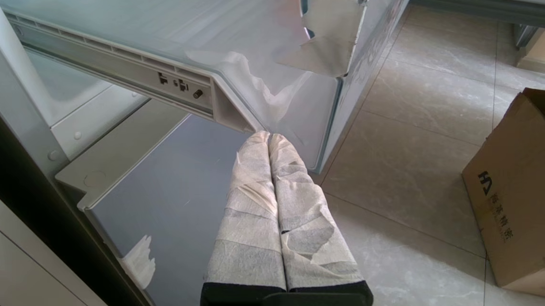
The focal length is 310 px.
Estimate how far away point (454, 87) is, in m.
1.646
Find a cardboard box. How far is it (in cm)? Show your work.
Pixel: (506, 196)
Endpoints: (503, 116), (503, 288)
Size in the image = 288 - 116 = 172 px
Real size ≈ 57.7 cm
Distance from the camera = focal length * real size / size in the image = 310 * 57.7 / 172 = 104.0 cm
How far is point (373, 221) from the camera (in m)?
1.171
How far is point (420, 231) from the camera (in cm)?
114.3
